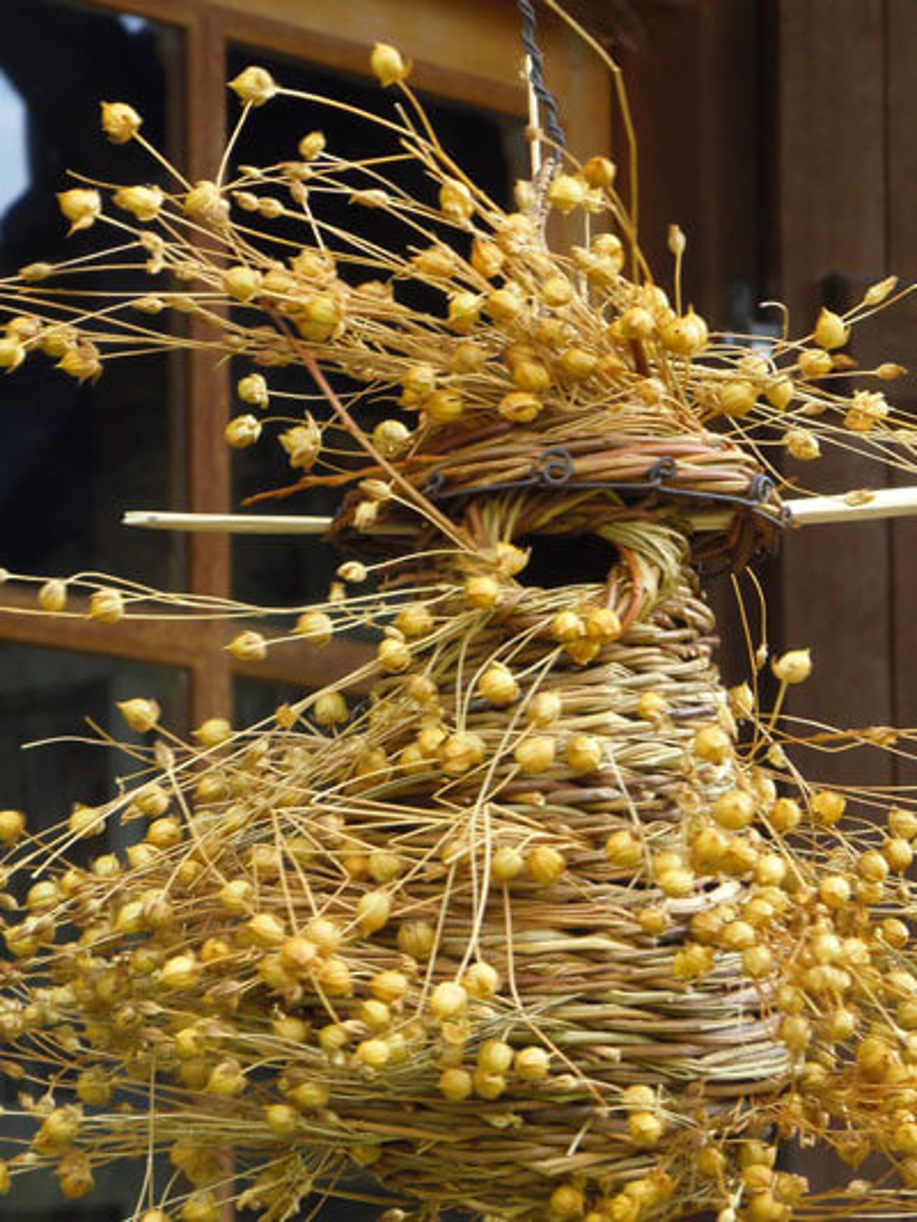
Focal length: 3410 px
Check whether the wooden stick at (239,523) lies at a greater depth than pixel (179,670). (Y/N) N
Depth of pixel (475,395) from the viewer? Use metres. Roughly 0.661 meters
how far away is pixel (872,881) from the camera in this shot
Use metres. Roughly 0.650 meters
